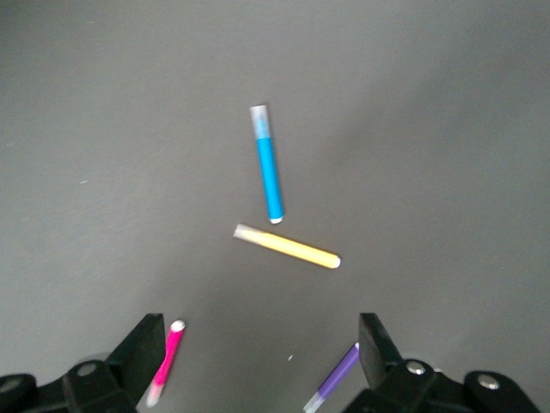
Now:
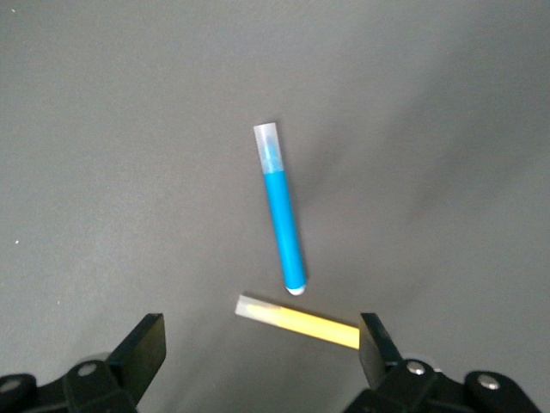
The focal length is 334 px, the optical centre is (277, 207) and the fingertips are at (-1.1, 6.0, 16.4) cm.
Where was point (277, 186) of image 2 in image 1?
[266, 148]
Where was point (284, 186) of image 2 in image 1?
[271, 148]
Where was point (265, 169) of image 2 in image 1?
[257, 136]
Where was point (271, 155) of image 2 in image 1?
[262, 126]
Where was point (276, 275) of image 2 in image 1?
[263, 210]
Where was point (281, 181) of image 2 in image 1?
[269, 144]
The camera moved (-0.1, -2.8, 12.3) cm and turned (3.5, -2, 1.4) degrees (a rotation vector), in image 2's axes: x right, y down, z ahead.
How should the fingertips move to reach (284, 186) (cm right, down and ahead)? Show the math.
Same point in image 1: (271, 148)
Lens distortion: small, but the shift is too small to rely on once the turn is undone
Depth by eye ≈ 24.7 cm
Right of the camera = (x - centre x) · depth / focal length = (284 - 277) · 24.7 / 334 = 0.5 cm
Down from the camera = (y - centre y) · depth / focal length = (186 - 207) · 24.7 / 334 = -1.6 cm
Offset = (right, down, depth) - fingertips = (0.5, -1.6, 24.7) - (-1.1, 6.0, 16.4) = (1.6, -7.6, 8.3) cm
Between the fingers? no
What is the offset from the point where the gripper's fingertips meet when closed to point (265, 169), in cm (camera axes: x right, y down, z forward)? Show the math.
Same point in image 1: (257, 136)
Lens distortion: small, but the shift is too small to rely on once the turn is undone
Depth by eye ≈ 24.5 cm
Right of the camera = (x - centre x) · depth / focal length = (265 - 277) · 24.5 / 334 = -0.9 cm
Down from the camera = (y - centre y) · depth / focal length = (169 - 207) · 24.5 / 334 = -2.8 cm
Offset = (right, down, depth) - fingertips = (-0.9, -2.8, 24.5) - (-1.1, 6.0, 16.4) = (0.2, -8.8, 8.1) cm
Between the fingers? no
